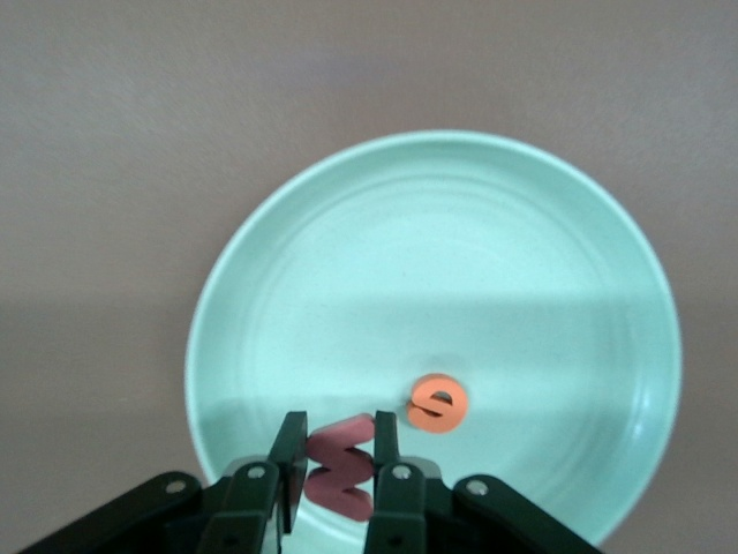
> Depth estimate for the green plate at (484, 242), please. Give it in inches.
approximately 7.5in
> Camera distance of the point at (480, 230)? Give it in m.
approximately 0.190m
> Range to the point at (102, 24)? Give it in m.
approximately 0.180m
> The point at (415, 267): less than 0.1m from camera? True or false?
false
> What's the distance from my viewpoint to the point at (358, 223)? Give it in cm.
approximately 18.7cm
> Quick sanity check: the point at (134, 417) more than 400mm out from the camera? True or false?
false
